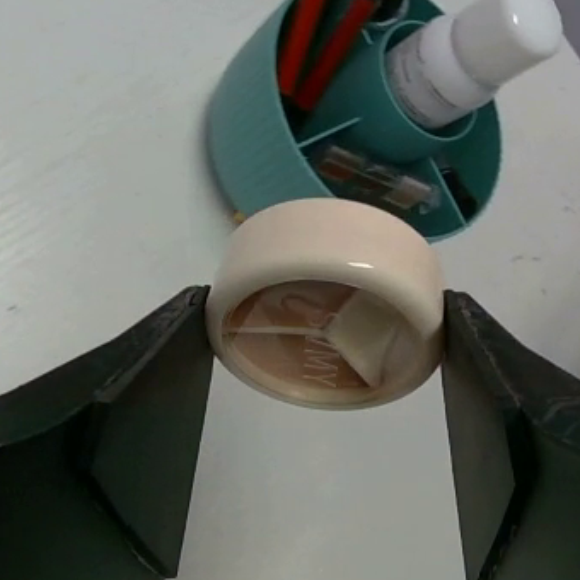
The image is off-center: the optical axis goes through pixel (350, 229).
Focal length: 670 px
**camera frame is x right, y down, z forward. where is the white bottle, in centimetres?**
(4.3, -7.0, 28.4)

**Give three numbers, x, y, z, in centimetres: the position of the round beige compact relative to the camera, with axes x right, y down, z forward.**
(-0.5, 1.2, 13.4)

